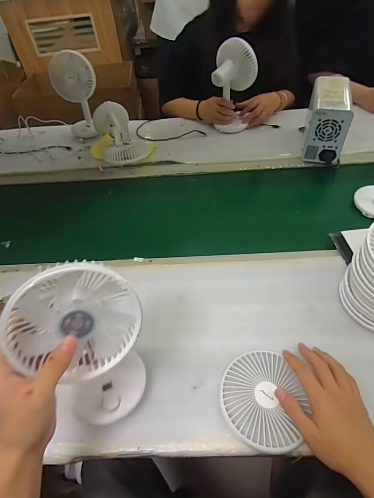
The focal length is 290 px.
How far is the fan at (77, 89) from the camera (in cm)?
91.4
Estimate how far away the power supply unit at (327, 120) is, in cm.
77.5
